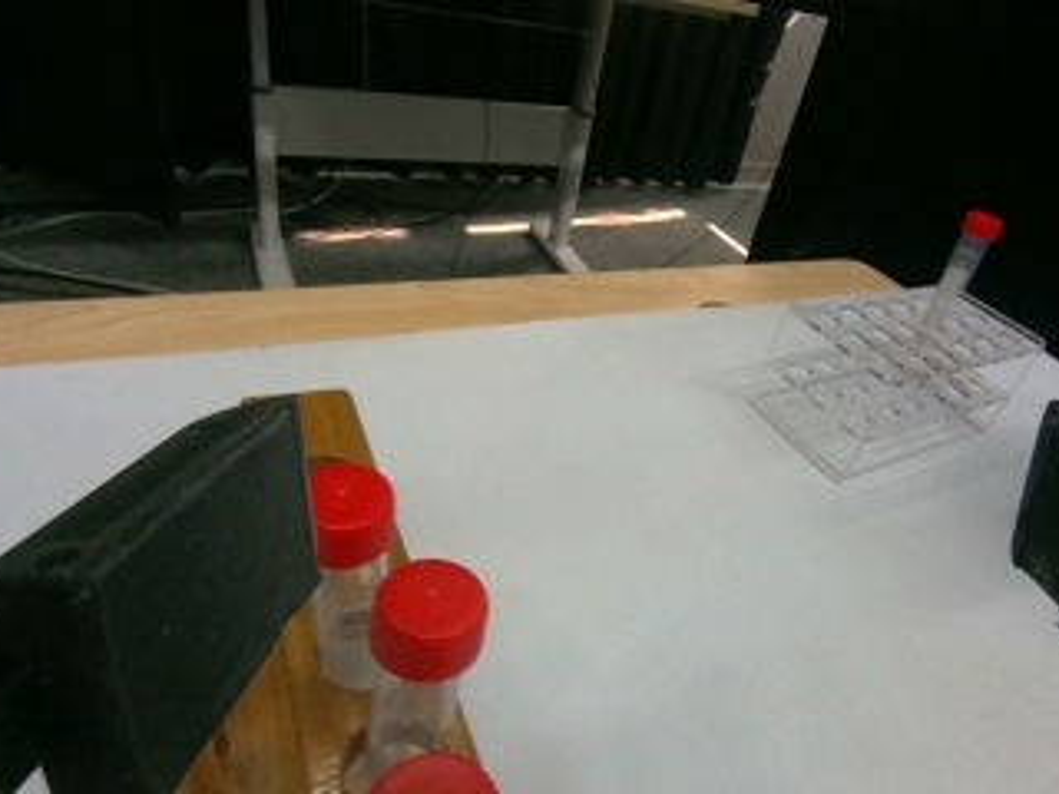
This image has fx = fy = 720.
**Question:** Any idea how wide the red cap at (x=431, y=600) is (millimeters)? Format: JSON
**Answer:** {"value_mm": 19}

**Question:** Looking at this photo, what's the depth of the red cap at (x=431, y=600) (millimeters)? Format: JSON
**Answer:** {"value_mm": 129}

